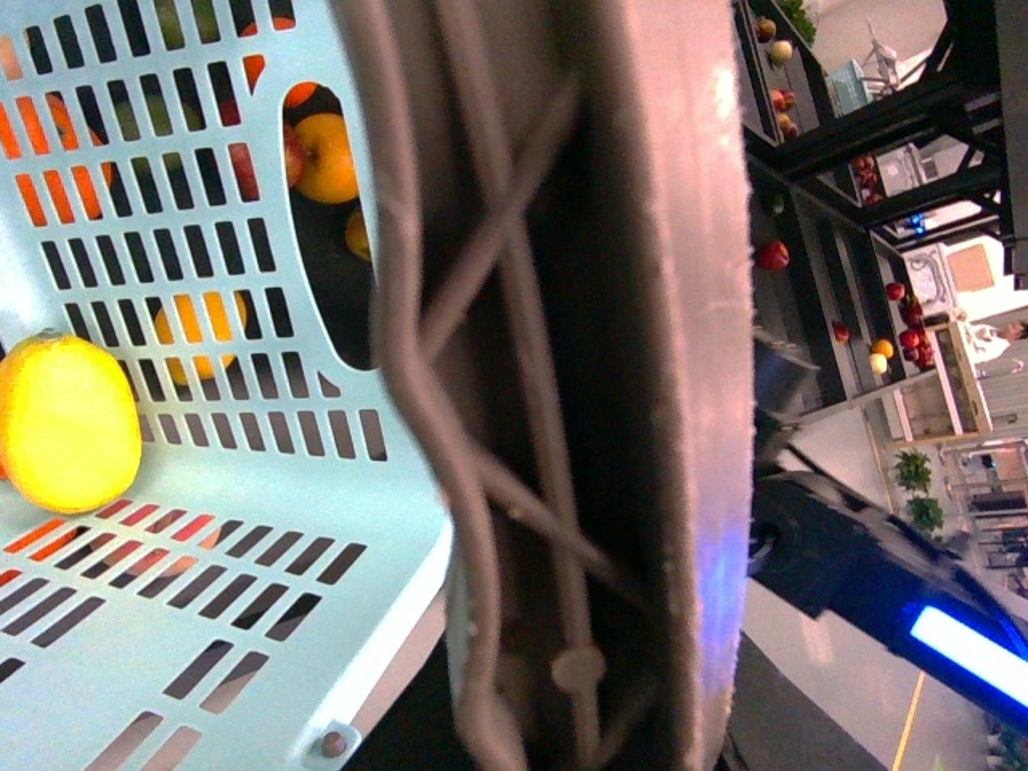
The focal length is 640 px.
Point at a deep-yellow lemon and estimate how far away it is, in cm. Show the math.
Location: (65, 421)
Endpoints: (71, 334), (71, 514)
Size in the image = 514 − 334 = 180 px
Physical size ≈ 7.9 cm
Distance = focal length × physical size / size in the image = 640 × 7.9 / 180 = 28.1 cm
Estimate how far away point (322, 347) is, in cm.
26.9
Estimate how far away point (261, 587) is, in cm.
24.1
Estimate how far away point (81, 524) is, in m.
0.279
